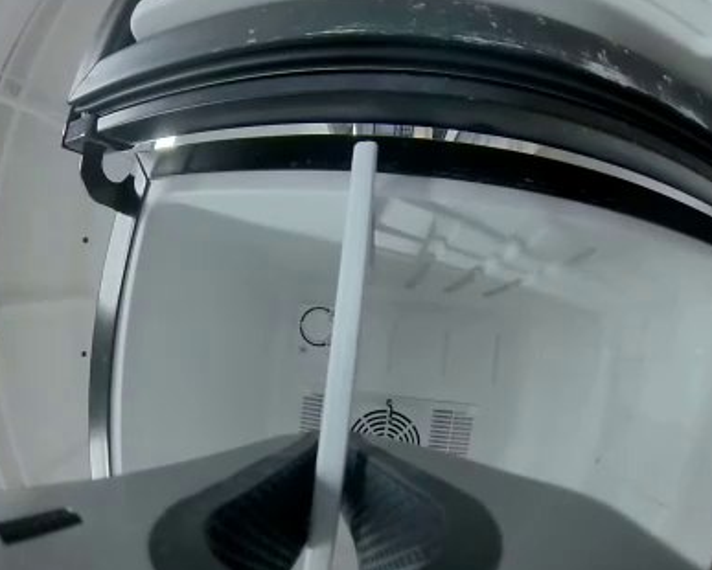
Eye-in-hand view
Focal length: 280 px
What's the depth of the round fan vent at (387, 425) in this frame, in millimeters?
284 millimeters or so.
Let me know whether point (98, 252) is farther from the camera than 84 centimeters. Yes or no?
yes
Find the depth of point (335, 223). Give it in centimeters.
Its depth is about 14.4 centimeters.
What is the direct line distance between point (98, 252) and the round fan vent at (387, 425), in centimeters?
Somewhere around 306.9 centimeters.
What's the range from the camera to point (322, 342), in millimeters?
Roughly 312 millimeters.
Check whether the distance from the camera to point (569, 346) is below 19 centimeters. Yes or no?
no
